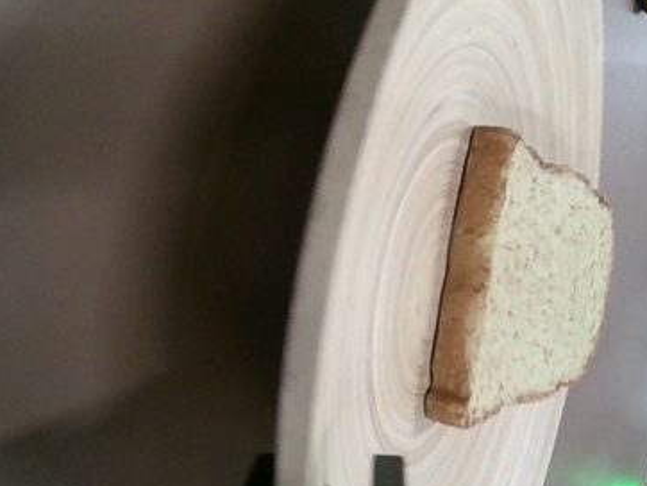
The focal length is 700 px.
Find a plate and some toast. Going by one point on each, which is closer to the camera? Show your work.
Plate: pixel (404, 183), depth: about 21.4 cm
Toast: pixel (529, 283), depth: about 29.0 cm
Comparison: 21.4 < 29.0
Closer: plate
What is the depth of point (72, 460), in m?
0.163
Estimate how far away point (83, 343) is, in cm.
16.0
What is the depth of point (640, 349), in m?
0.832
